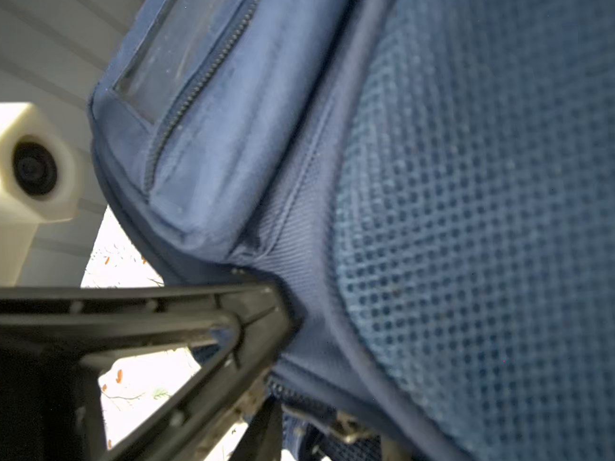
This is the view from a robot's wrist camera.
Point [105, 244] sits 39.8 cm from the camera.
Straight-line distance, point [278, 188] to point [317, 0]: 3.6 cm.
The nearer to the camera, of point [89, 438] and point [67, 168], is point [89, 438].
